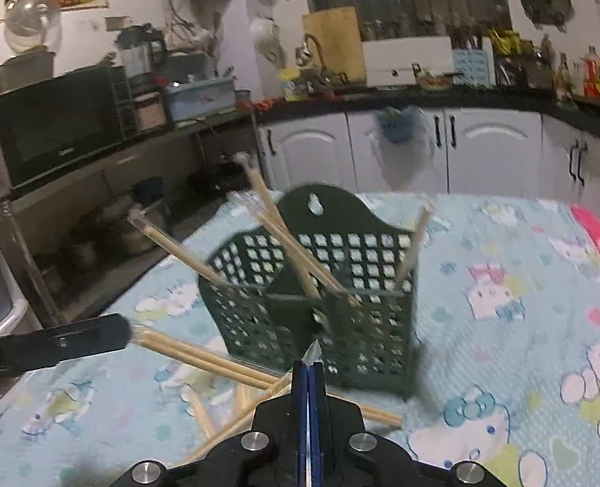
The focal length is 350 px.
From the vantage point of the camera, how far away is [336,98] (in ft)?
4.658

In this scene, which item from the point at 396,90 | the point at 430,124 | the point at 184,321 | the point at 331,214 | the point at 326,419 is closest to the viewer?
the point at 326,419

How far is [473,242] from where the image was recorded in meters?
0.465

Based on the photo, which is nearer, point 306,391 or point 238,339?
point 306,391

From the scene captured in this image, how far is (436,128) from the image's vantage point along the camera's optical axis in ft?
4.174

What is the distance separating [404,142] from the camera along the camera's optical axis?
4.425 ft

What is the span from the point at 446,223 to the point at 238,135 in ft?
4.336

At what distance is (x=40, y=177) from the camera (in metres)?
0.705

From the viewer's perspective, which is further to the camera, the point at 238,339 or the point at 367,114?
the point at 367,114

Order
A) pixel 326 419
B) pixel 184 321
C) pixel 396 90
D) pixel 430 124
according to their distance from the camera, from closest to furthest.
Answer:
pixel 326 419 < pixel 184 321 < pixel 430 124 < pixel 396 90

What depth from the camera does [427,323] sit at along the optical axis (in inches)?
13.32

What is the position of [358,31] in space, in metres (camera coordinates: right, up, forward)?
(0.314, 1.210, 1.664)

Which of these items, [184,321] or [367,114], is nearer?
[184,321]

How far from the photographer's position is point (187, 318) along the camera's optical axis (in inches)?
17.10

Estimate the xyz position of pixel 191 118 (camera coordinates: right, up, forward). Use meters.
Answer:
(-0.433, 0.517, 1.287)

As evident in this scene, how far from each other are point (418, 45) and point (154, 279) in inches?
70.73

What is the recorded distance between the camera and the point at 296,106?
58.22 inches

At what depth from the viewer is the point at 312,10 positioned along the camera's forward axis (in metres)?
1.742

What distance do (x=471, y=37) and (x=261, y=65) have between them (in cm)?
116.4

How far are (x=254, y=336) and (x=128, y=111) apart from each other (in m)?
0.987

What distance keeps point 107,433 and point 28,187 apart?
28.97 inches

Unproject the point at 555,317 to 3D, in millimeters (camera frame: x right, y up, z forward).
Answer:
(278, -71, 293)

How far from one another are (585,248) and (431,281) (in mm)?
272
